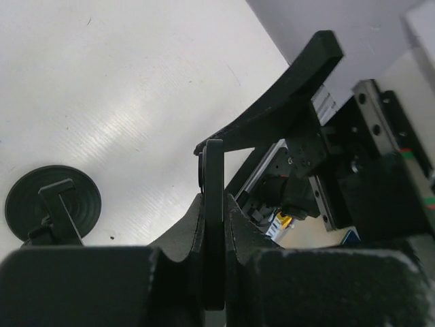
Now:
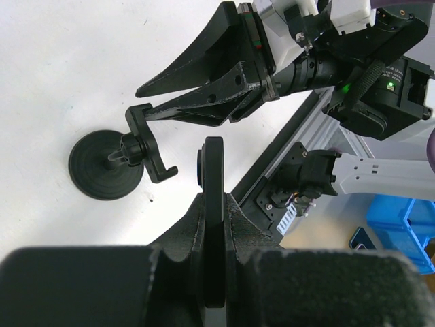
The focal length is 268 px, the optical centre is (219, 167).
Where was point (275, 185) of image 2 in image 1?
[257, 200]
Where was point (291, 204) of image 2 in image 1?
[276, 217]
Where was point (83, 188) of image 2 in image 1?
[26, 238]
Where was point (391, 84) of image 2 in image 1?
hidden
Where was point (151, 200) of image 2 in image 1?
[112, 237]
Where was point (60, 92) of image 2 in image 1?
out of view
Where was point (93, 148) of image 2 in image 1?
[34, 190]
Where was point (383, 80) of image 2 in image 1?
hidden
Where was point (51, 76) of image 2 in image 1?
out of view
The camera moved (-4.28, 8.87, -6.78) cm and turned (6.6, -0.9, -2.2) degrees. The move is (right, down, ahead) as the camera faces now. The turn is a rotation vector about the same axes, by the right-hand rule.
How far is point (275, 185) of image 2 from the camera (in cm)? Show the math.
Match in image 1: (257, 200)
Lens distortion: small
Corrected for the turn = (257, 200) rotated by (-6.6, 0.9, 2.2) degrees = (260, 234)
Parallax in y = 234 − 185 = 49 px
Pixels from centre = 234 − 167 = 67 px
Depth = (focal length × move down − pixels from centre × move ahead) / parallax = (268 × 8.87 − 67 × (-6.78)) / 49 = (2377.16 − (-454.26)) / 49 = 2831.42 / 49 = 57.8 cm
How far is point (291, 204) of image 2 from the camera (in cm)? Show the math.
Match in image 1: (276, 217)
Lens distortion: small
Corrected for the turn = (276, 217) rotated by (-6.6, 0.9, 2.2) degrees = (280, 252)
Parallax in y = 252 − 204 = 48 px
Pixels from centre = 252 − 167 = 85 px
Depth = (focal length × move down − pixels from centre × move ahead) / parallax = (268 × 8.87 − 85 × (-6.78)) / 48 = (2377.16 − (-576.3)) / 48 = 2953.46 / 48 = 61.5 cm
